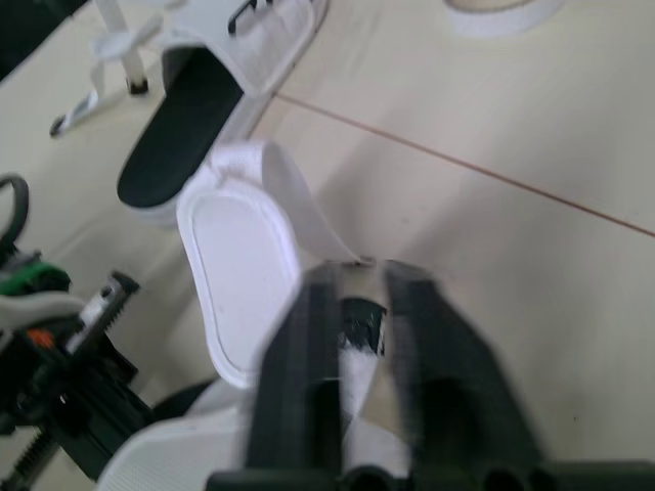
**Which of point (441, 16) and point (426, 135) is at the greater distance from the camera?**
point (441, 16)

**What's the camera depth reading for point (563, 369)? No need to be exact.**
6 in

**How far is point (324, 335) away from point (563, 369)? No need to be exact.**
5 in

**Which has the lower depth value, point (258, 386) or point (151, 195)?**
point (258, 386)

**Which is farther out, point (48, 438) or point (324, 335)?**
point (48, 438)

